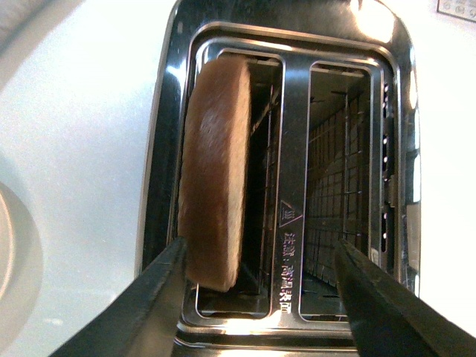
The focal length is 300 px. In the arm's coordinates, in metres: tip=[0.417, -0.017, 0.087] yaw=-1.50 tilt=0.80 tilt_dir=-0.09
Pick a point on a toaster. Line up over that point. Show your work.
Toaster: at (294, 223)
Going straight down, the gripper lands at: (247, 250)
Offset right in the image ≈ 0.031 m
Offset up in the image ≈ 0.016 m
Image right, in the arm's axes = (cos(yaw), sin(yaw)) = (cos(-1.50), sin(-1.50)) = (0.071, -0.997)
Image up, in the arm's axes = (-sin(yaw), cos(yaw)) = (0.997, 0.071)
Move = offset right × image right + offset up × image up = 0.031 × (0.071, -0.997) + 0.016 × (0.997, 0.071) = (0.018, -0.030) m
Target = tip + move = (0.417, -0.017) + (0.018, -0.030) = (0.435, -0.047) m
Distance to move = √(0.018² + (-0.030)²) = 0.035 m
Lined up already (within 0.02 m)? 0.035 ≥ 0.02, so no
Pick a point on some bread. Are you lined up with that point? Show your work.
Bread: at (214, 175)
Going straight down, the gripper lands at: (247, 250)
Offset right in the image ≈ -0.016 m
Offset up in the image ≈ 0.027 m
Image right, in the arm's axes = (cos(yaw), sin(yaw)) = (cos(-1.50), sin(-1.50)) = (0.071, -0.997)
Image up, in the arm's axes = (-sin(yaw), cos(yaw)) = (0.997, 0.071)
Move = offset right × image right + offset up × image up = -0.016 × (0.071, -0.997) + 0.027 × (0.997, 0.071) = (0.026, 0.018) m
Target = tip + move = (0.417, -0.017) + (0.026, 0.018) = (0.443, 0.001) m
Distance to move = √(0.026² + 0.018²) = 0.032 m
Lined up (within 0.02 m)? 0.032 ≥ 0.02, so no
